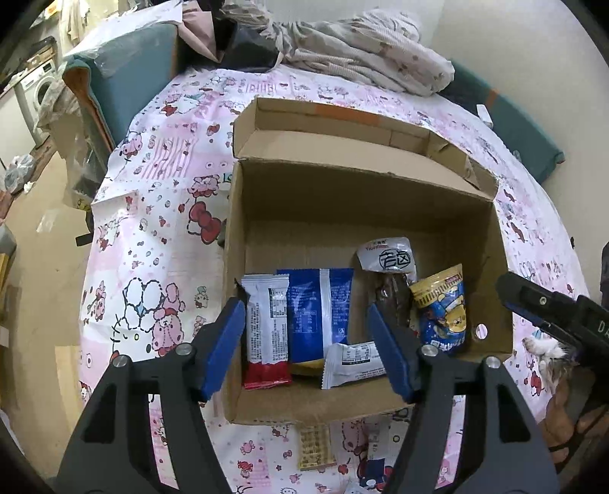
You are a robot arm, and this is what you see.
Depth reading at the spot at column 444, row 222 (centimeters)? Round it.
26
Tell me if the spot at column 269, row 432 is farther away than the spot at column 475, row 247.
No.
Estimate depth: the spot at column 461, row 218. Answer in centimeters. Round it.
25
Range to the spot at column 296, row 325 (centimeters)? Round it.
20
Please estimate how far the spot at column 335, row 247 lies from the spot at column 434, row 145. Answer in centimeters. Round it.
25
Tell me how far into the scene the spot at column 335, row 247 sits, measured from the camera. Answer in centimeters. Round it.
26
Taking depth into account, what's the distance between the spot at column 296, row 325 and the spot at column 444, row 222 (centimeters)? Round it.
22
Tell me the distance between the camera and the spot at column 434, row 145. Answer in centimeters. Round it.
32
